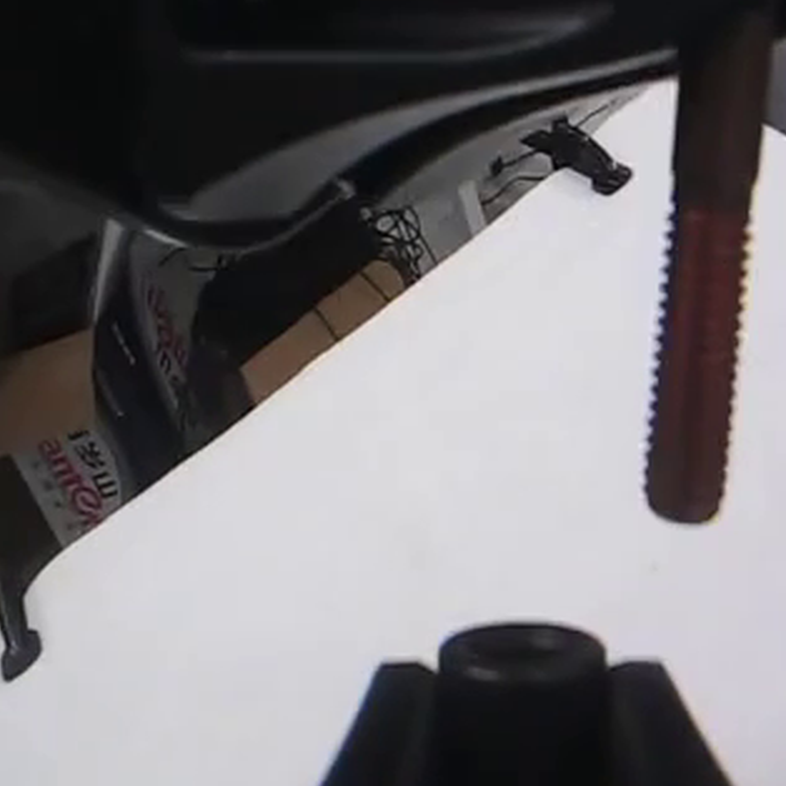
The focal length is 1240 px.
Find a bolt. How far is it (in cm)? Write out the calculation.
Pixel: (697, 304)
Edge pixels: (684, 521), (729, 23)
Apparent size = √((729 − 684)² + (521 − 23)²) = 500 px
Physical size ≈ 4.2 cm
Depth = focal length × physical size / apparent size = 1240 × 4.2 / 500 = 10.4 cm
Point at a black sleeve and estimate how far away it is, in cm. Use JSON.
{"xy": [524, 662], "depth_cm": 10.2}
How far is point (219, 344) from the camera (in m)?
0.98
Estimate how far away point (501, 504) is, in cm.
47.9
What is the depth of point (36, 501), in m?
0.89
